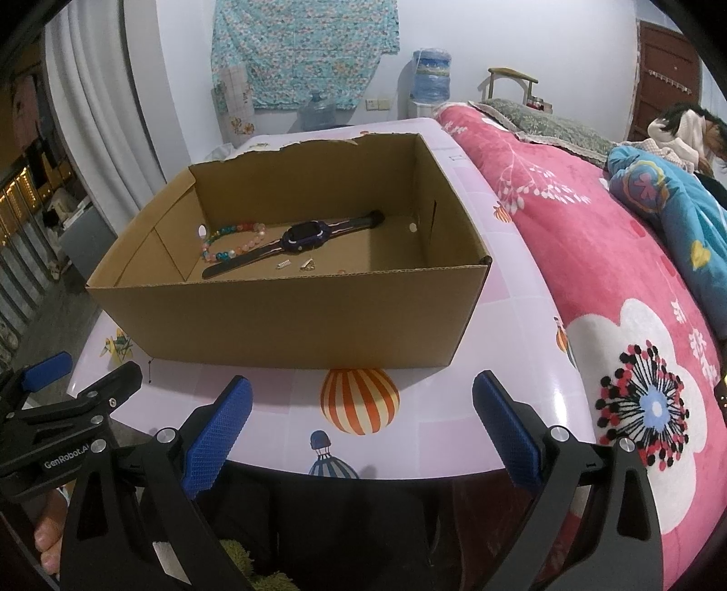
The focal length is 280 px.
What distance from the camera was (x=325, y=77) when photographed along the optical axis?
148.4 centimetres

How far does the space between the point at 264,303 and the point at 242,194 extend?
24.0cm

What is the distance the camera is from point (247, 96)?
143.8 centimetres

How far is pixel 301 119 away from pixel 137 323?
1.946 metres

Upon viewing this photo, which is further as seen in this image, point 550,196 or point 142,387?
point 550,196

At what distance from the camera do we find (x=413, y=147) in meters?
0.278

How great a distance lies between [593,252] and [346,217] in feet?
1.023

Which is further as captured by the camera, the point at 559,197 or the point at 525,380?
the point at 559,197

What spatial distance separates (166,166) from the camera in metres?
1.385

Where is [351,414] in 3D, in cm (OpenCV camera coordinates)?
(-0.7, 8.5, 19.8)

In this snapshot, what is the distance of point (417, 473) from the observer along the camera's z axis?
165 mm

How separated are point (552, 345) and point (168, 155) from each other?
2.064 m

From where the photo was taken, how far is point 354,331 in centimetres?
17.4

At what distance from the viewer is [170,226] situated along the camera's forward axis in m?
0.265

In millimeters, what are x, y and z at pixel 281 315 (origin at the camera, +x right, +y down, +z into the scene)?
(-47, 9, 162)

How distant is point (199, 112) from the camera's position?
52.79 inches

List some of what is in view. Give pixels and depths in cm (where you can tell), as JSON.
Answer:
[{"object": "multicoloured bead bracelet", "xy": [232, 243]}, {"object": "pink table", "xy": [282, 400], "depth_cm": 20.7}, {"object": "open cardboard box", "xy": [291, 318], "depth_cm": 16.3}, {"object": "pink floral blanket", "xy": [614, 296]}, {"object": "dark smartwatch", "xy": [305, 239], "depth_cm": 30.9}]

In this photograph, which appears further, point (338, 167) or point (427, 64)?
point (427, 64)
